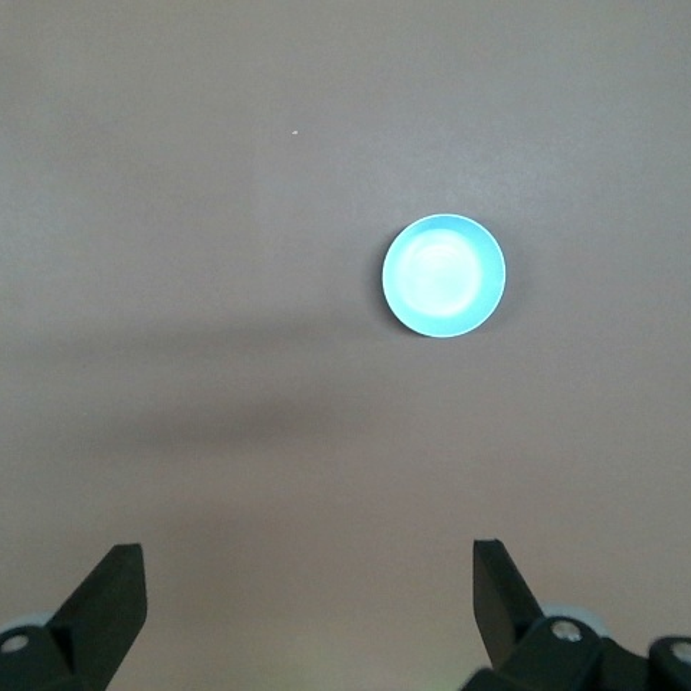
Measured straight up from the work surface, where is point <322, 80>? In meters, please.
0.000
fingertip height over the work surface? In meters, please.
0.436
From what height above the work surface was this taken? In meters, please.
0.587
